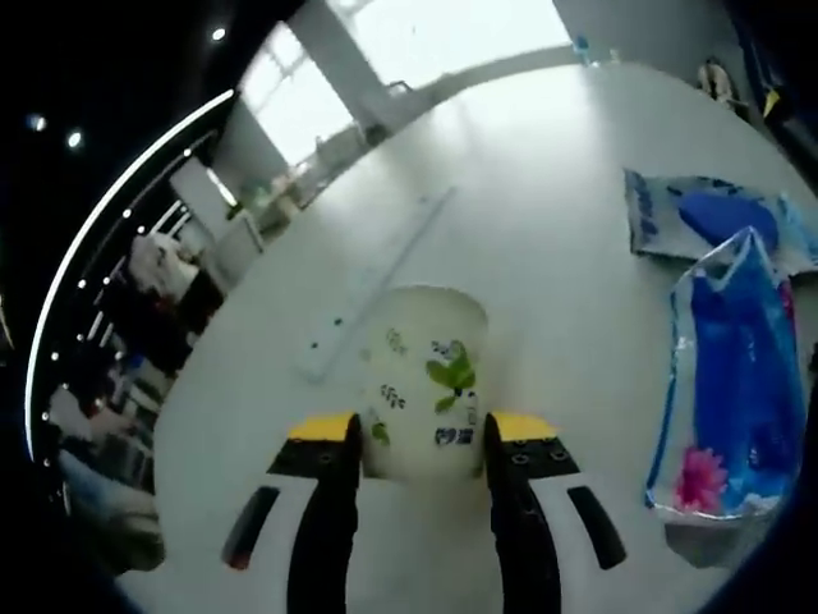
Camera-to-paper cup range? -> From where the picture was taken, the paper cup is about 97 mm away.
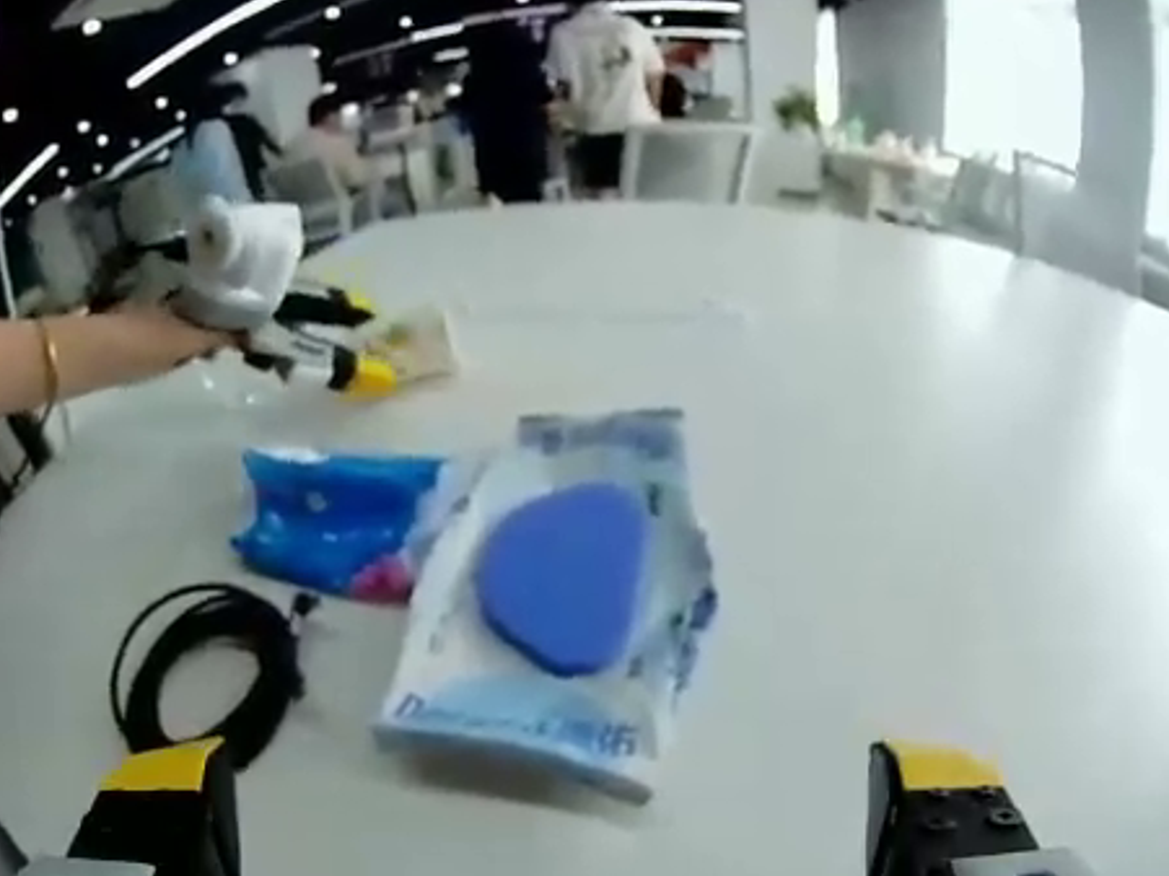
Camera-to-wipes packet range? -> From where the picture was taken, the wipes packet is about 199 mm away.
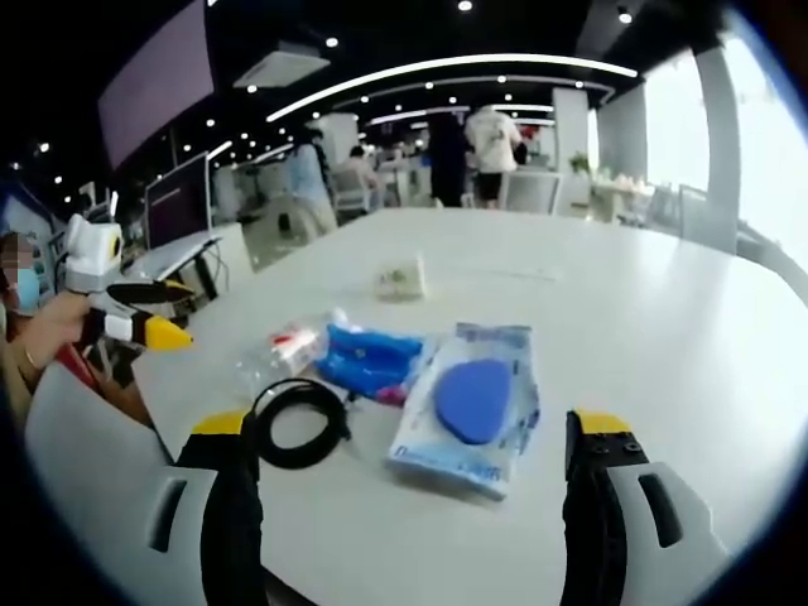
Camera-to-small packet at x=399, y=278 range? -> From where the picture was taken, the small packet at x=399, y=278 is about 427 mm away.
